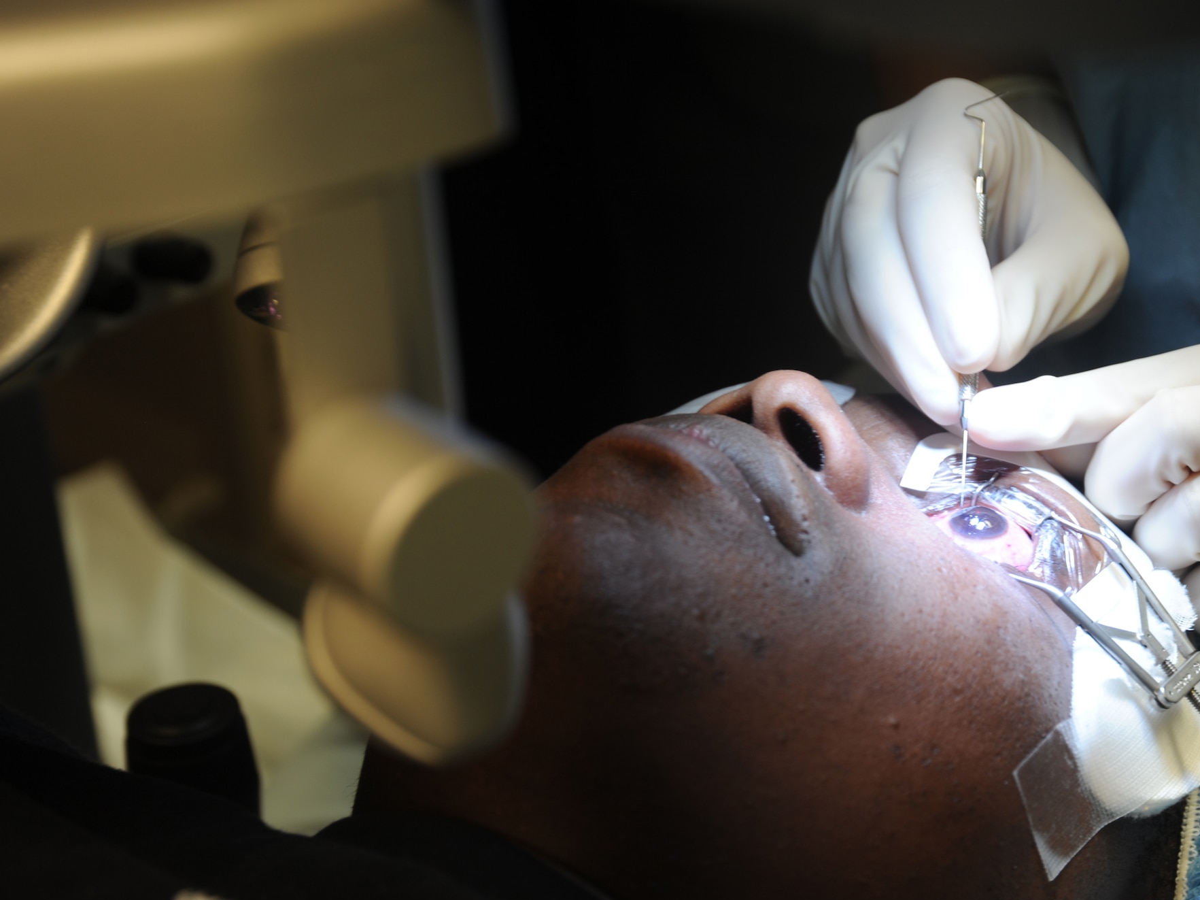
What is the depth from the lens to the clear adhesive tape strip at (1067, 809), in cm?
46.8
